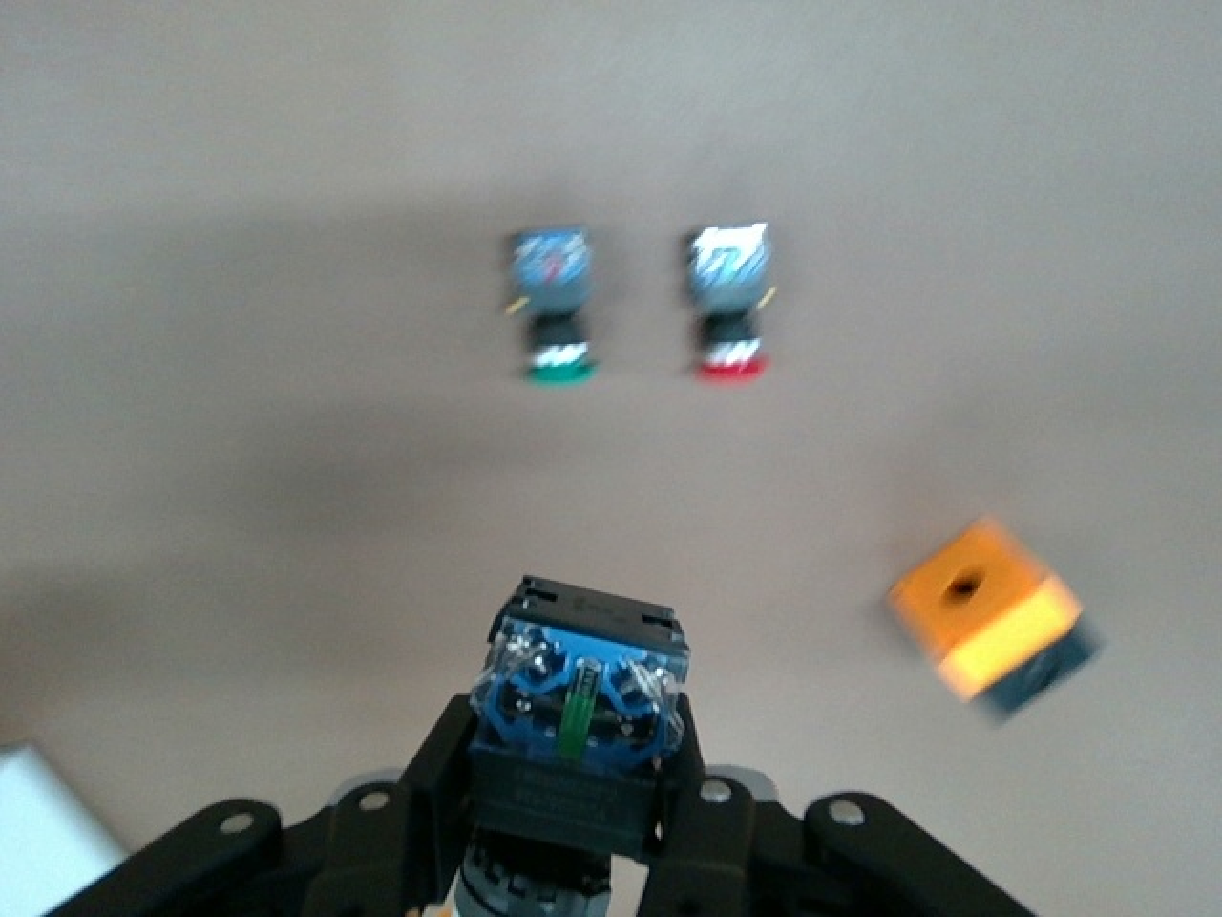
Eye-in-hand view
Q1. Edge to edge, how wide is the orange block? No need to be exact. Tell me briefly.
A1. Approximately 80 mm.

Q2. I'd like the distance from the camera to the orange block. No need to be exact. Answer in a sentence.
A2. That's 409 mm.

